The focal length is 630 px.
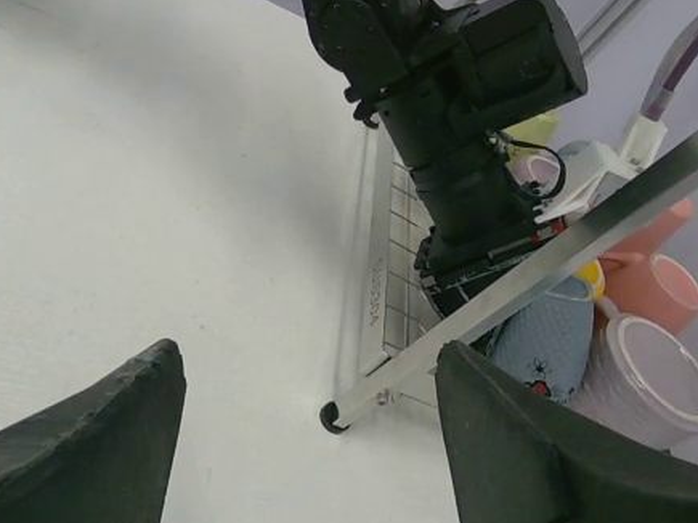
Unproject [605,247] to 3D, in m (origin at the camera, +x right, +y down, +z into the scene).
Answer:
(0.118, -0.006, 0.294)

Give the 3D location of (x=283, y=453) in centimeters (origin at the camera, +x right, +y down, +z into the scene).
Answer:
(-4.5, 12.9, 41.5)

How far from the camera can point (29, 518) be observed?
6.8cm

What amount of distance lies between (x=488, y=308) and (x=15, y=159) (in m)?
0.345

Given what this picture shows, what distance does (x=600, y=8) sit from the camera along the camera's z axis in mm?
880

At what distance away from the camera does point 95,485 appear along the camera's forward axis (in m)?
0.088

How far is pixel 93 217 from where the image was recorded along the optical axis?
44.5 centimetres

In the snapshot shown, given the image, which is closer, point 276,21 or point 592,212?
point 592,212

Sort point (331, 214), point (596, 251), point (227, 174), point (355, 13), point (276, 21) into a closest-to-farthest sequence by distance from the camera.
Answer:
point (596, 251), point (355, 13), point (227, 174), point (331, 214), point (276, 21)

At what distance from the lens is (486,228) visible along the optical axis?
40.5 cm

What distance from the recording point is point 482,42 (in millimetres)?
353

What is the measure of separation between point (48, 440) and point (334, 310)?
1.427ft

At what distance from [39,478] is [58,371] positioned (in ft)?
1.081

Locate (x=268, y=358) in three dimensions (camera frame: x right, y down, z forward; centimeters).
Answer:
(-5.9, 7.1, 45.5)

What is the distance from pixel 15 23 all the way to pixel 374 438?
1.487 feet

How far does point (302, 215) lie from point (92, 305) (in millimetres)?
218

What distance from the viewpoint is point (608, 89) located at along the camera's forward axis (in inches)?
34.01

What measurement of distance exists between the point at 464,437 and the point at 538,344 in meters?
0.338

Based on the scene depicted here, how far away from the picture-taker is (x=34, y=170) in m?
0.442

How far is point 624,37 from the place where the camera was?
86.8 centimetres

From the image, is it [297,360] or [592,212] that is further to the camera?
[297,360]

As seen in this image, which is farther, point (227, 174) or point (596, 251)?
point (227, 174)

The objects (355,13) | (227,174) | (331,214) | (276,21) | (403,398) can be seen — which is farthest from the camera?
(276,21)
